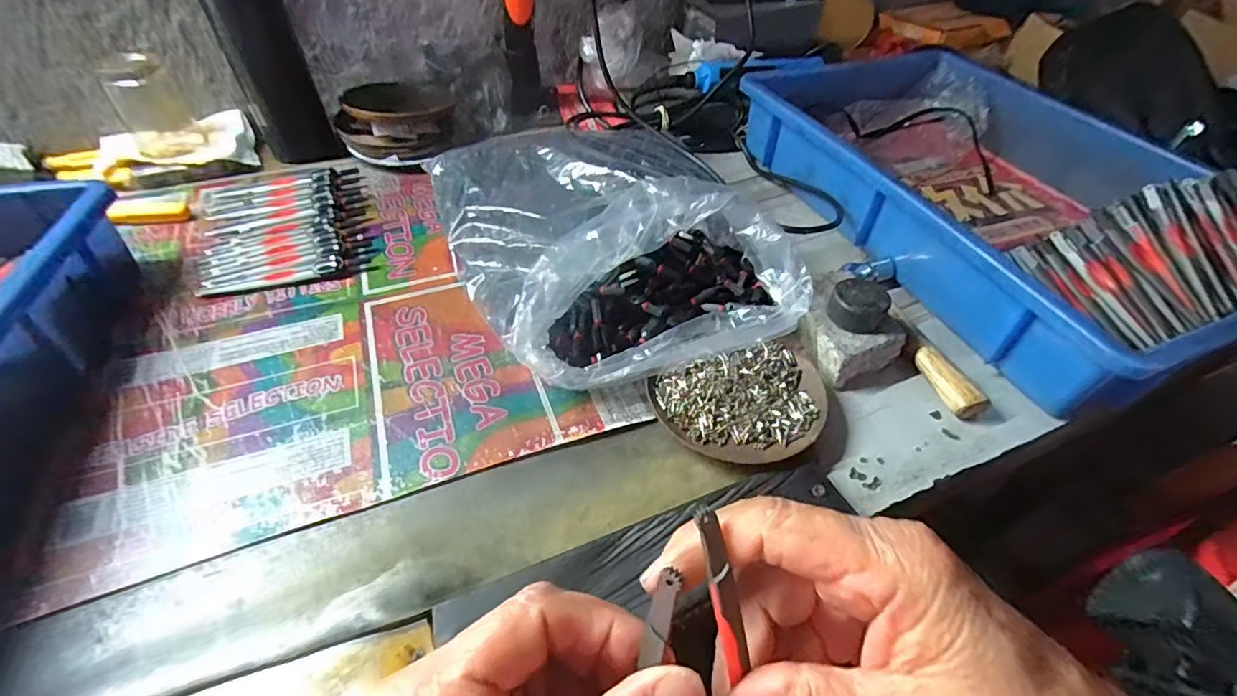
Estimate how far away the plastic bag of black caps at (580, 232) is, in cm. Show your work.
Edge pixels: (451, 258), (801, 258)
Real size ≈ 28.6 cm
Size in the image = 801 − 451 = 350 px
Focal length ≈ 540 px
Depth = focal length × real size / size in the image = 540 × 28.6 / 350 = 44.1 cm
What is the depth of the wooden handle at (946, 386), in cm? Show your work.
Edge pixels: (917, 348), (981, 413)
Real size ≈ 6.3 cm
Size in the image = √((981 − 917)² + (413 − 348)²) = 91 px
Depth = focal length × real size / size in the image = 540 × 6.3 / 91 = 37.4 cm
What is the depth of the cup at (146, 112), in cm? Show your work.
Edge pixels: (121, 52), (181, 156)
Real size ≈ 11.5 cm
Size in the image = √((181 − 121)² + (156 − 52)²) = 120 px
Depth = focal length × real size / size in the image = 540 × 11.5 / 120 = 51.8 cm
